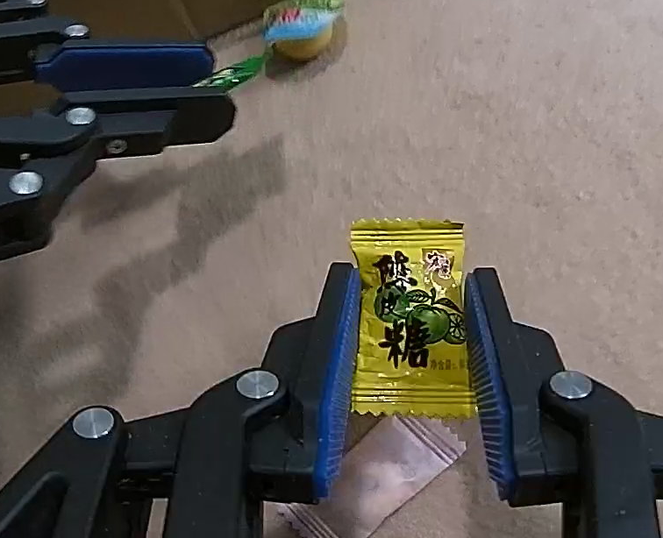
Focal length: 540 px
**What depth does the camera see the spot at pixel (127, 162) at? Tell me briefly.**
21.3 cm from the camera.

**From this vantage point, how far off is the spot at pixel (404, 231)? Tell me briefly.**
I'd say 12.9 cm.

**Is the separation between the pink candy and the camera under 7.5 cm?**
no

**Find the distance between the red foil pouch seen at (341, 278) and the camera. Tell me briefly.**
This image doesn't seem to have a red foil pouch in it.

